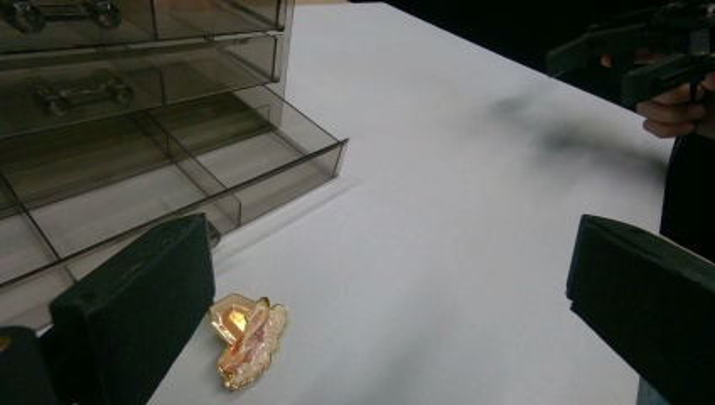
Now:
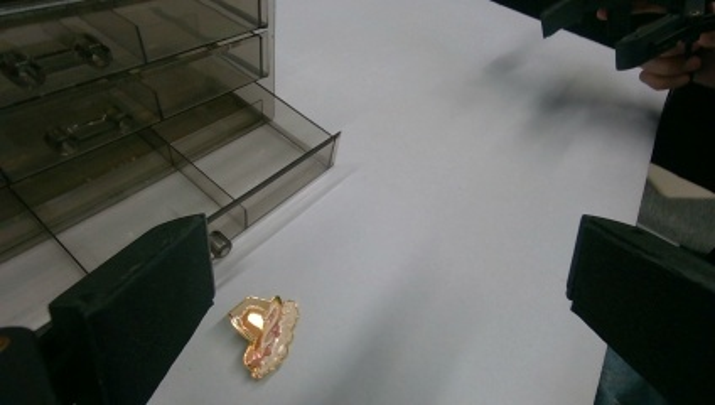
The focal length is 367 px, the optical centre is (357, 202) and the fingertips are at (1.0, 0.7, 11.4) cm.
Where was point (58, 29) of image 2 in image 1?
out of view
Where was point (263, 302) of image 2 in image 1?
[248, 301]
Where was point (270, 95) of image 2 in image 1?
[279, 99]
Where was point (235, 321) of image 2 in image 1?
[214, 319]
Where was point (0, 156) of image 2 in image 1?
out of view
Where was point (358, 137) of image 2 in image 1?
[363, 152]
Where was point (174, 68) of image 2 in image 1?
[184, 51]
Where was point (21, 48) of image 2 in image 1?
out of view
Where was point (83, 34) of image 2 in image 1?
out of view
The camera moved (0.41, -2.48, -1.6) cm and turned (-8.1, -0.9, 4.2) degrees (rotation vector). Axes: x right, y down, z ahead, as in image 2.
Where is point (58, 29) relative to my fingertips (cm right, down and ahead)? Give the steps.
Match in image 1: out of view, so can't triangulate
Estimated depth: about 14.1 cm
Right of the camera = (x - centre x) * depth / focal length = (58 - 357) * 14.1 / 367 = -11.5 cm
Down from the camera = (y - centre y) * depth / focal length = (29 - 202) * 14.1 / 367 = -6.6 cm
Offset = (right, down, depth) - fingertips = (-11.5, -6.6, 14.1) - (1.0, 0.7, 11.4) = (-12.5, -7.3, 2.7) cm
Is that point where the fingertips would close? no
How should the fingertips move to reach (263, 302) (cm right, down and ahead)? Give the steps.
Match in image 1: (248, 301)
Lens distortion: small
Corrected for the turn = (248, 301) rotated by (8.1, 0.9, -4.2) degrees = (263, 254)
Disparity in y = 254 - 302 = -48 px
Pixels from centre = 254 - 202 = 52 px
Depth = (focal length * move down - pixels from centre * move ahead) / disparity = (367 * (-2.48) - 52 * (-1.6)) / (-48) = (-910.16 - (-83.2)) / (-48) = -826.96 / (-48) = 17.2 cm
Right of the camera = (x - centre x) * depth / focal length = (263 - 357) * 17.2 / 367 = -4.4 cm
Down from the camera = (y - centre y) * depth / focal length = (302 - 202) * 17.2 / 367 = 4.7 cm
Offset = (right, down, depth) - fingertips = (-4.4, 4.7, 17.2) - (1.0, 0.7, 11.4) = (-5.4, 4.0, 5.8) cm
Is that point where the fingertips would close? no
